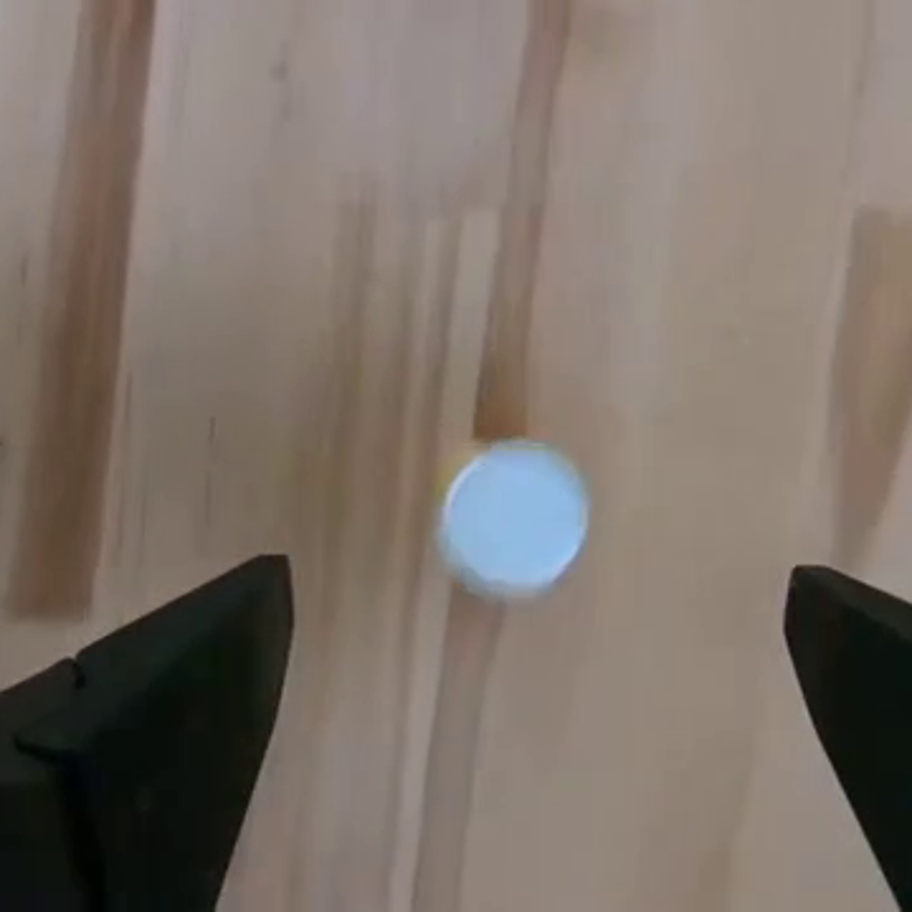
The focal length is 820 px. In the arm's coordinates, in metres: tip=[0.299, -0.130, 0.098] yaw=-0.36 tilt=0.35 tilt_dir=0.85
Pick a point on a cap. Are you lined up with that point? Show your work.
Cap: at (513, 518)
Going straight down, the gripper lands at: (499, 559)
Error right in the picture: about 0.003 m
Error up in the picture: about 0.007 m
Picture right, in the arm's axes = (cos(yaw), sin(yaw)) = (cos(-0.36), sin(-0.36)) = (0.936, -0.352)
Picture up, in the arm's axes = (-sin(yaw), cos(yaw)) = (0.352, 0.936)
Move = error right * picture right + error up * picture up = 0.003 * (0.936, -0.352) + 0.007 * (0.352, 0.936) = (0.005, 0.005) m
Goal = tip + move = (0.299, -0.130) + (0.005, 0.005) = (0.304, -0.125) m
Length of the move = sqrt(0.005^2 + 0.005^2) = 0.007 m
Lined up (within 0.02 m)? 0.007 < 0.02, so yes
